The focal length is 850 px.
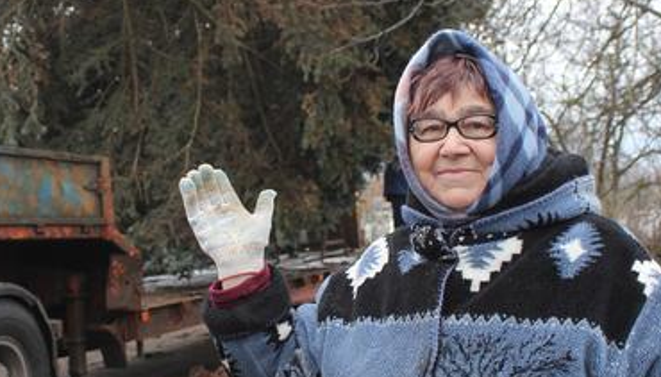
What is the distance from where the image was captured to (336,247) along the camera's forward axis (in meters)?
14.2

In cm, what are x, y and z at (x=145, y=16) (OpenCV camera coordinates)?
(-205, -190, 924)

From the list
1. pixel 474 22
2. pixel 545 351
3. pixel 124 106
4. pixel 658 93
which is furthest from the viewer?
pixel 124 106

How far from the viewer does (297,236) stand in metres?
9.29

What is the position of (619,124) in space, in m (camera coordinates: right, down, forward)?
(1.93, -0.44, 5.89)

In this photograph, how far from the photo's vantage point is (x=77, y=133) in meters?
8.97

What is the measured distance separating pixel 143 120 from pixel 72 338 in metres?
3.07

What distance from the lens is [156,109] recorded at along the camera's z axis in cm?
889

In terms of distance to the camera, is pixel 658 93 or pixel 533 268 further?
pixel 658 93

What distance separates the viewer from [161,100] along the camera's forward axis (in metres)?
8.87

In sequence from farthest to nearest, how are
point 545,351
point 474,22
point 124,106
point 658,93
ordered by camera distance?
point 124,106, point 474,22, point 658,93, point 545,351

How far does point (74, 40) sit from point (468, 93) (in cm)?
839

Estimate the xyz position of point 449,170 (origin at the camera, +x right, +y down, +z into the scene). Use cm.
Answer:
(22, -3, 157)

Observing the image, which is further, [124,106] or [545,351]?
[124,106]

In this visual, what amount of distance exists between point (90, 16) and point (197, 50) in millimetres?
1353

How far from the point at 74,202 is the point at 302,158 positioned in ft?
12.1

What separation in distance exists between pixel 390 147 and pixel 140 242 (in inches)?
110

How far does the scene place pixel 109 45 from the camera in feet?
29.1

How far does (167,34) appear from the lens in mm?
9072

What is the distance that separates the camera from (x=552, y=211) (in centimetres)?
150

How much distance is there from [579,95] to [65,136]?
557cm

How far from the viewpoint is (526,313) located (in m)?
1.42

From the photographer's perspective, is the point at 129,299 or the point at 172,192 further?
the point at 172,192
